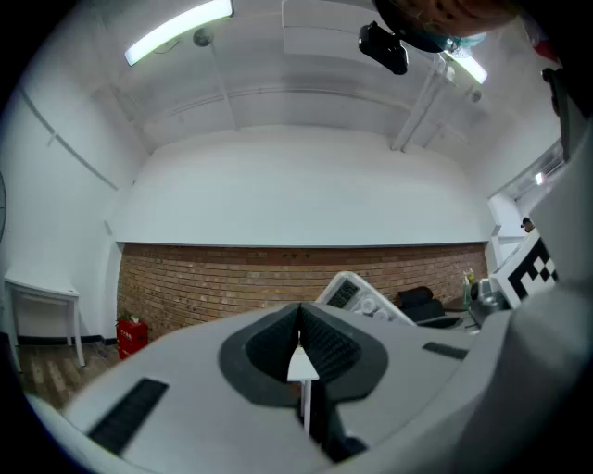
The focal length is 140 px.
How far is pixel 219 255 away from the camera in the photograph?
45.48 inches

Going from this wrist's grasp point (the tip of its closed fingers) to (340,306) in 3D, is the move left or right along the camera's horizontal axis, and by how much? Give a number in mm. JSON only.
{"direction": "right", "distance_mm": 47}

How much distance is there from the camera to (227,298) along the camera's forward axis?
3.395 feet

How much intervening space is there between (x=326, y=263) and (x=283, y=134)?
157.8 centimetres

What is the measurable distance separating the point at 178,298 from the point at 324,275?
1361mm

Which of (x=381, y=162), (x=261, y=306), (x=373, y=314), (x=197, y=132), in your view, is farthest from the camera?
(x=197, y=132)

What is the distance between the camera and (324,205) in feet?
3.834

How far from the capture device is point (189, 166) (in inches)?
52.64

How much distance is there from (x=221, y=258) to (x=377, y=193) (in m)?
1.592

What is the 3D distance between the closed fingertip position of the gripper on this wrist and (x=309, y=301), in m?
1.042

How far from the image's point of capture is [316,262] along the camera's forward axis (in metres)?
1.147

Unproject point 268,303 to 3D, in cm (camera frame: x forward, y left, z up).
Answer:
(103.4, 22.9, -53.1)

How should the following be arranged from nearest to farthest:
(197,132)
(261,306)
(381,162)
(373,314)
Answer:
(373,314), (261,306), (381,162), (197,132)

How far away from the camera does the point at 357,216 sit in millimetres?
1143

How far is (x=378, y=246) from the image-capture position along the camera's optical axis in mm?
1076

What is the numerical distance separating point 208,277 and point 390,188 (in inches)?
77.82

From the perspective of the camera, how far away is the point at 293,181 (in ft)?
4.075

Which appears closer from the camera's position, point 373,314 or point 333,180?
point 373,314

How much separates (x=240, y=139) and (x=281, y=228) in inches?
52.85

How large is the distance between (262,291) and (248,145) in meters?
1.571

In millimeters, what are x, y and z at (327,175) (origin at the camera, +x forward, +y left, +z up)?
(1282, -296, 596)

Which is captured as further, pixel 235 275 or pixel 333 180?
pixel 333 180

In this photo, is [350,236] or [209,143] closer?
[350,236]

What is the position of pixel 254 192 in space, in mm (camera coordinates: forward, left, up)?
(1200, 386, 401)

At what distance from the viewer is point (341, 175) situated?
4.226ft

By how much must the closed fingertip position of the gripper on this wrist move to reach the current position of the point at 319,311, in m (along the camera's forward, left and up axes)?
(-0.018, -0.008, 0.000)

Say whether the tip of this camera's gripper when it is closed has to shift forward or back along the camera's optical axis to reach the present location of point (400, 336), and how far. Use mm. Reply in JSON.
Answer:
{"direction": "back", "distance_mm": 59}
